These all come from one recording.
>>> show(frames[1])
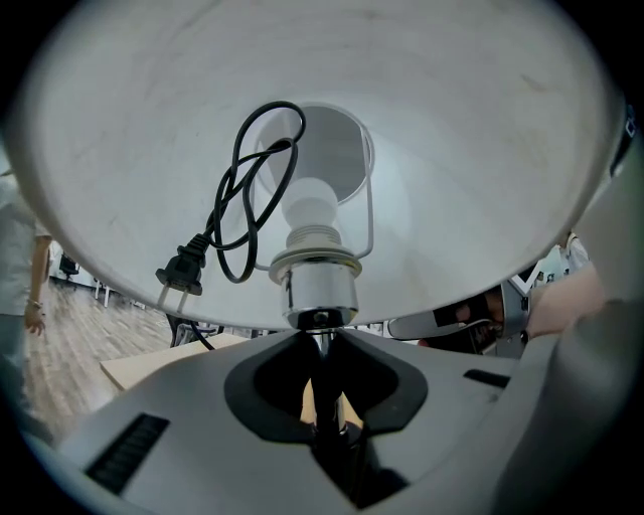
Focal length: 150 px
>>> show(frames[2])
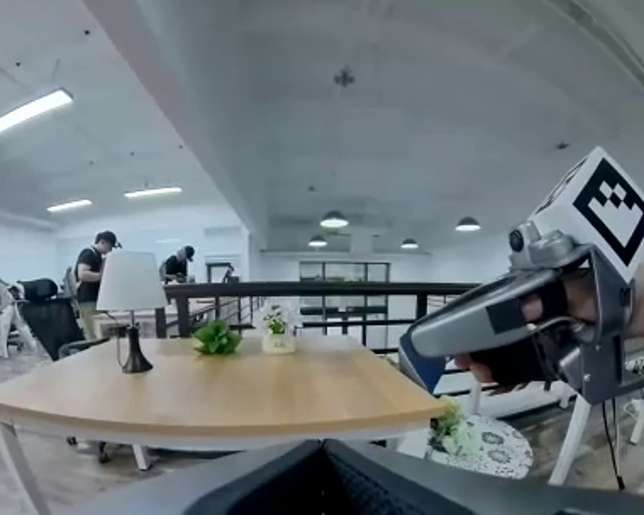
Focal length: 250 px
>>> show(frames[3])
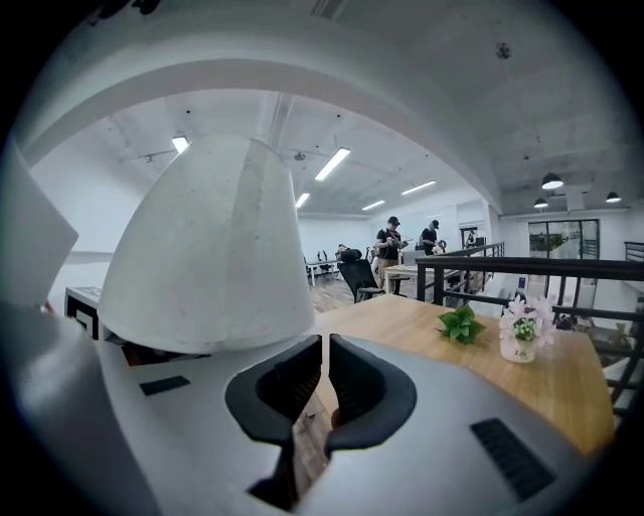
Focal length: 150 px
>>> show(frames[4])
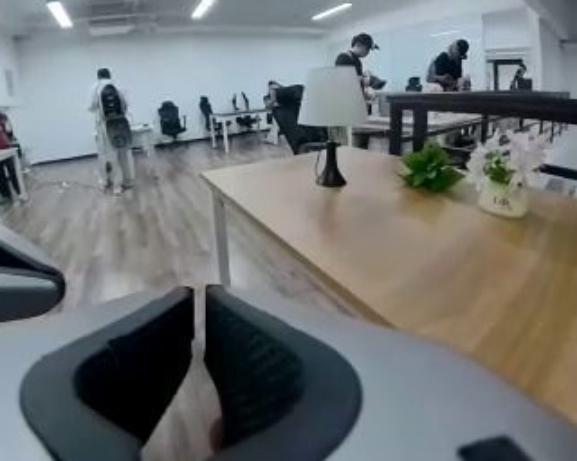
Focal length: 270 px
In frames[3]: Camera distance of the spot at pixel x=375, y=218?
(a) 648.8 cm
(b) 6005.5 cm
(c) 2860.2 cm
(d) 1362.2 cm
a
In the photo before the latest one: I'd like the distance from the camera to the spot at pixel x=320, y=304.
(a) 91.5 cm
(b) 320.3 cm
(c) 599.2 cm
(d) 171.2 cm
b
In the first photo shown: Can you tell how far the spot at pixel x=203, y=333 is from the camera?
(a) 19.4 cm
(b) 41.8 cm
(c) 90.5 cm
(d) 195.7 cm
c
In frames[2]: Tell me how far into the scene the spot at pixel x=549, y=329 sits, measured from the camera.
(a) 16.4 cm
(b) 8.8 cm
a
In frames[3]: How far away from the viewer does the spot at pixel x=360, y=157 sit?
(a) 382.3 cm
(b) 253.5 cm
a
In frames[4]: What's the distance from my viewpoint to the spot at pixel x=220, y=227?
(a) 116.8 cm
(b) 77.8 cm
a
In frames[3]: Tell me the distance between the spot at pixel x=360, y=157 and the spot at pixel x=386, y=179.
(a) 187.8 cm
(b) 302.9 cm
a
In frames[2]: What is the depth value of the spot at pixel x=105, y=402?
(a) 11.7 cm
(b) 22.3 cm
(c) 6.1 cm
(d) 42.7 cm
d
